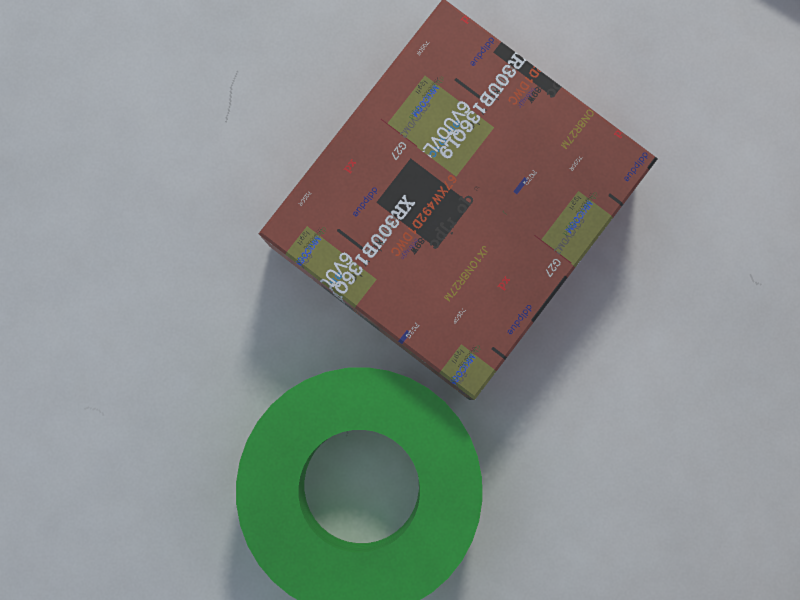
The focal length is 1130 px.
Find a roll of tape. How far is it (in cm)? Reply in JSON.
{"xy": [291, 519], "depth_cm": 29.7}
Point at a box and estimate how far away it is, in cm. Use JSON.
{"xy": [457, 199], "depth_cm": 29.5}
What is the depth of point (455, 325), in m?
0.29
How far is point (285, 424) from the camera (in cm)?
29.9
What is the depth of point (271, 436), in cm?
29.8
